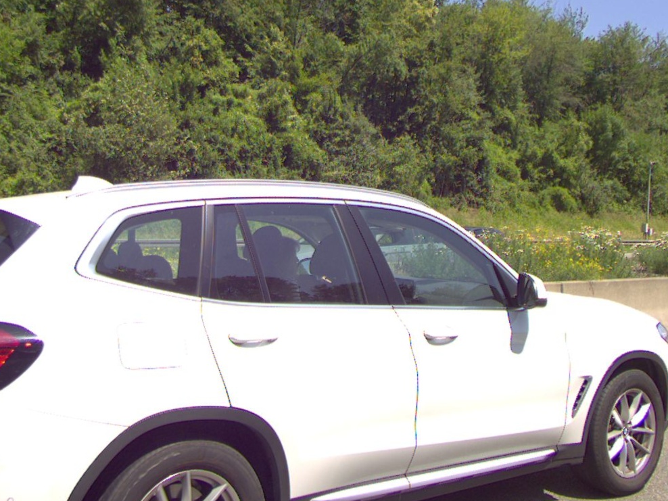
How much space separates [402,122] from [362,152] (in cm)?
897

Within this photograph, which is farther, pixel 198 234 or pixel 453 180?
pixel 453 180

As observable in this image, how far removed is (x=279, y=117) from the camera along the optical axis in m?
41.0

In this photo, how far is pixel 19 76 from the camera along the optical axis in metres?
35.0

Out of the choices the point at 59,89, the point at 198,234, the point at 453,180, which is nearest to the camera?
the point at 198,234

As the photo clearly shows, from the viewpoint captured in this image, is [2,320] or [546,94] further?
[546,94]

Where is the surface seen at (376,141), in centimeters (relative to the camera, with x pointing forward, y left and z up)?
(4306, -256, 667)

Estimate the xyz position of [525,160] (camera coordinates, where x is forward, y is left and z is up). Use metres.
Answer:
(56.87, -15.39, 7.09)

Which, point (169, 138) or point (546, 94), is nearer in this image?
point (169, 138)

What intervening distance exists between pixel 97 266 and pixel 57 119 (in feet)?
95.7

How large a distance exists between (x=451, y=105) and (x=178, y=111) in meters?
24.0

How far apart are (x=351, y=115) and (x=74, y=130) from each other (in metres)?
20.1

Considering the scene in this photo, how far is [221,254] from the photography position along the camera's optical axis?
4.20m

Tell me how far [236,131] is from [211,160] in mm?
2335

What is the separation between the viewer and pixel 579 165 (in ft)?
191

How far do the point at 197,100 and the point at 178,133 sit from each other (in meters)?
3.03

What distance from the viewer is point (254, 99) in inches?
1700

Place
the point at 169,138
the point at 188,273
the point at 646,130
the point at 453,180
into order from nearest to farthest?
the point at 188,273 → the point at 169,138 → the point at 453,180 → the point at 646,130

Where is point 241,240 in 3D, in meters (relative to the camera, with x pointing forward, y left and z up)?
(4.30, 0.61, 0.06)

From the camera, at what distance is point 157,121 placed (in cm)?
3297

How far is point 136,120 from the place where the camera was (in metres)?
31.1

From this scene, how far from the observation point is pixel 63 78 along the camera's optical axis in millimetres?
32203

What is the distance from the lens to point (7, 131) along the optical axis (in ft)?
101
